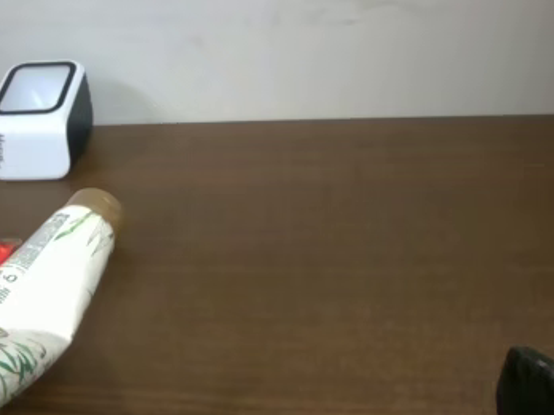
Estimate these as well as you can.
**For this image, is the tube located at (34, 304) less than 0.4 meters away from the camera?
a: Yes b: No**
a

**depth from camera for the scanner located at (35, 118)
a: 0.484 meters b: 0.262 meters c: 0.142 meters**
a

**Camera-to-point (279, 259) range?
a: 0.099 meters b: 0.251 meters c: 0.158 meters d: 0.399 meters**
d

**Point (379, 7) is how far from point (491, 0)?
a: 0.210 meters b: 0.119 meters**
b

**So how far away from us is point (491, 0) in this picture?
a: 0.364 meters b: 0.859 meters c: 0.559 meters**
c

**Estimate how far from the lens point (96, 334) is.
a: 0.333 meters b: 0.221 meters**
a

